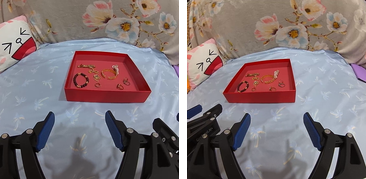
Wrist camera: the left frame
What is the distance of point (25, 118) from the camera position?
0.20 m

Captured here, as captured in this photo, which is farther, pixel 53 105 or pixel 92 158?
pixel 53 105

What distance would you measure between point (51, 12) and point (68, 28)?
0.16m

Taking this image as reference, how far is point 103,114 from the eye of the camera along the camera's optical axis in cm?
23.2

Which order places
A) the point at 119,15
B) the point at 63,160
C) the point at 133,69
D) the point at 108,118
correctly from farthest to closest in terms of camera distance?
the point at 119,15, the point at 133,69, the point at 63,160, the point at 108,118

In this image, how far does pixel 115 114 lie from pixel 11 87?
38.9cm

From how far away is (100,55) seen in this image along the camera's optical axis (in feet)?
1.32

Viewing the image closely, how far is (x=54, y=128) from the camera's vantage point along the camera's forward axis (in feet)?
0.64

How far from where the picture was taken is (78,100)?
0.25 meters

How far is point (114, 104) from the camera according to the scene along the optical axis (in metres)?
0.26

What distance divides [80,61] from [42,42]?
0.40m

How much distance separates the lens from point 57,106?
0.790 ft

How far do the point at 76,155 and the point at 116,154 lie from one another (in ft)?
0.28

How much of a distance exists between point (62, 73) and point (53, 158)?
29.3cm

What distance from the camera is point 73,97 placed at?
0.797 feet

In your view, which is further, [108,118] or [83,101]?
[83,101]

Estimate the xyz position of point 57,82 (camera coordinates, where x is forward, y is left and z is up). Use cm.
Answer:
(30.8, 10.7, 2.2)

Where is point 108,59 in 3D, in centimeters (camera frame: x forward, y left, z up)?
(41.7, -8.9, 14.0)

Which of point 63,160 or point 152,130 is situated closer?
point 63,160

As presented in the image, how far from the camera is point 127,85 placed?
1.029ft

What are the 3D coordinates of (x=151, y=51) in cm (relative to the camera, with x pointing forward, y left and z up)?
(52.4, -45.2, 25.9)

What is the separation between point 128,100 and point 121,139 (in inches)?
7.99

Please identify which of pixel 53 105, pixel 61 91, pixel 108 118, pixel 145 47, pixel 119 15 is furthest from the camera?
pixel 145 47
